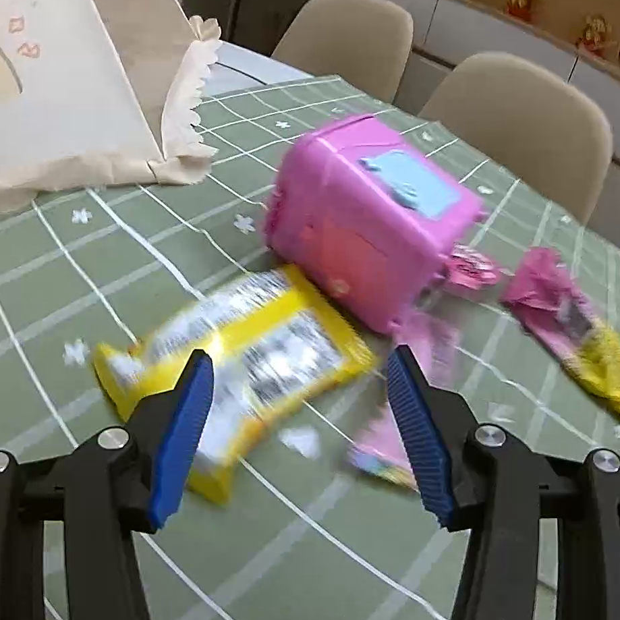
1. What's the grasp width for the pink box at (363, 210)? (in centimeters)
9.2 centimeters.
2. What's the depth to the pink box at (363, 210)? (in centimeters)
18.0 centimeters.
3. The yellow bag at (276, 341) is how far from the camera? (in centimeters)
17.3 centimeters.
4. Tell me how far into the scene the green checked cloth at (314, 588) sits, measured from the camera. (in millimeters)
114 millimeters.
